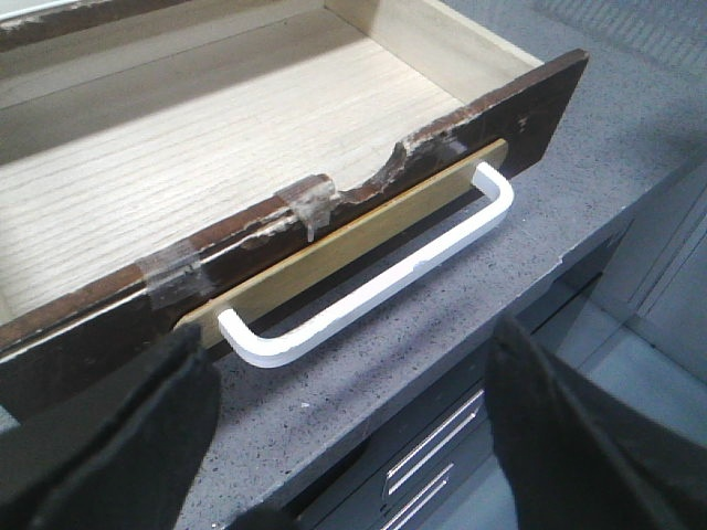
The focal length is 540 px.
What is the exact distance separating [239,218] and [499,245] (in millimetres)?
291

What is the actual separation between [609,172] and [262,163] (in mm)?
340

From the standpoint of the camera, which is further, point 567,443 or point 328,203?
point 328,203

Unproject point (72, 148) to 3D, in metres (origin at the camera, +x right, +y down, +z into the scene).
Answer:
(-0.168, -0.055, 0.325)

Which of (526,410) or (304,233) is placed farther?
(304,233)

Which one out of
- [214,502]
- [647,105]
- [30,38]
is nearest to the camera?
[30,38]

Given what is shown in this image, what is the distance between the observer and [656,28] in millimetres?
679

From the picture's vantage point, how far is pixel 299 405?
0.355 metres

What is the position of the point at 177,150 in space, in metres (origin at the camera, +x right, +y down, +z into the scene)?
(-0.107, -0.054, 0.329)

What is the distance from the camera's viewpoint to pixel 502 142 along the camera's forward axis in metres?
0.289

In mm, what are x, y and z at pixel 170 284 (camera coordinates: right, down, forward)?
(-65, 15, 192)

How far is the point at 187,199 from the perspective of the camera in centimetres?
30.2

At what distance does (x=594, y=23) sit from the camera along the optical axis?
2.241 feet

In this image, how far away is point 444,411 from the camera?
1.723ft

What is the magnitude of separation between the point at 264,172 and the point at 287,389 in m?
0.146

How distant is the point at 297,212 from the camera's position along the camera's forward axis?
21.5cm

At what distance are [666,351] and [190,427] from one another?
50.81 inches

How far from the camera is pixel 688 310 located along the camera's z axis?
1064 mm

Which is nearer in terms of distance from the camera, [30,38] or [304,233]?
[304,233]

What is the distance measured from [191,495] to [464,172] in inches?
9.46

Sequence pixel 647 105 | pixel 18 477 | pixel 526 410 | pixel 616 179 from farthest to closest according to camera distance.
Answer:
pixel 647 105 → pixel 616 179 → pixel 526 410 → pixel 18 477

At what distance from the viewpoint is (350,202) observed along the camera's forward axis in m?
0.234

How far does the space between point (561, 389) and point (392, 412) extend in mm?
314
